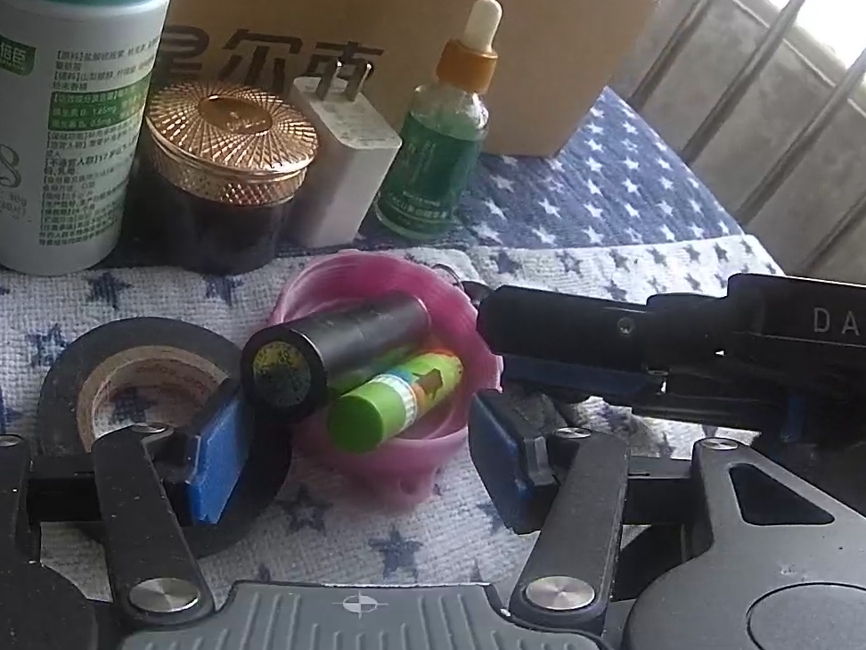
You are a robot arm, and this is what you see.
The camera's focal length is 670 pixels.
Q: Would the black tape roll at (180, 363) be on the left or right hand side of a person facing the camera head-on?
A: right
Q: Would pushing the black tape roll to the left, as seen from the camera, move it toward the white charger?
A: no
